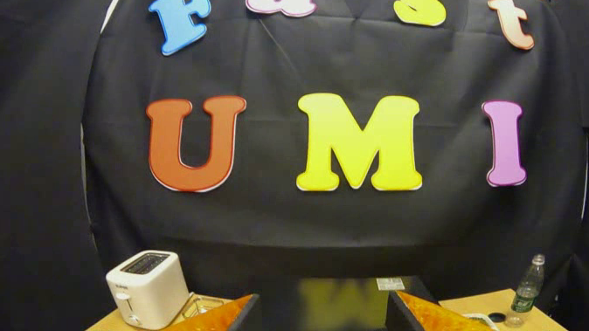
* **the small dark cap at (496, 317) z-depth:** 42.5 cm.
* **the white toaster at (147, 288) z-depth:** 44.3 cm.
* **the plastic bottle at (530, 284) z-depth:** 36.3 cm.
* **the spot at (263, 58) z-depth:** 71.4 cm.
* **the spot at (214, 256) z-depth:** 68.8 cm.
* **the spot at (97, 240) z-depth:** 69.4 cm.
